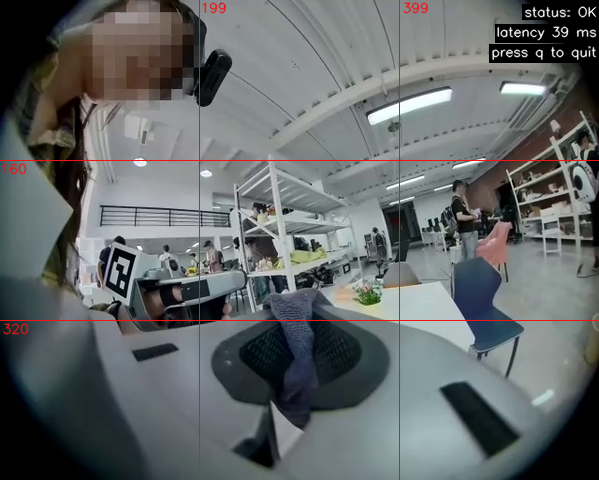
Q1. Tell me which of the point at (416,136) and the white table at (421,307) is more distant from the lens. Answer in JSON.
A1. {"value": "point at (416,136)"}

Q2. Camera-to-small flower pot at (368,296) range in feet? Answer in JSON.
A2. {"value_ft": 2.0}

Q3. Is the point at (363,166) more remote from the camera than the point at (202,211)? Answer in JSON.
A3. {"value": false}

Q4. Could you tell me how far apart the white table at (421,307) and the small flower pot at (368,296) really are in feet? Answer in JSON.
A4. {"value_ft": 0.9}

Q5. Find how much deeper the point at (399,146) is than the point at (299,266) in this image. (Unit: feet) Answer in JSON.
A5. {"value_ft": 4.2}

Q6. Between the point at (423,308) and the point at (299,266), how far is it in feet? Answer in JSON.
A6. {"value_ft": 2.9}

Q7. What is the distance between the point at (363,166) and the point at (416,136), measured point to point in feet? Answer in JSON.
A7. {"value_ft": 4.4}

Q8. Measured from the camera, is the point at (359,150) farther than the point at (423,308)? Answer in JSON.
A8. {"value": true}

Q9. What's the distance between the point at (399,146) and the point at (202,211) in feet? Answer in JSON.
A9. {"value_ft": 26.2}

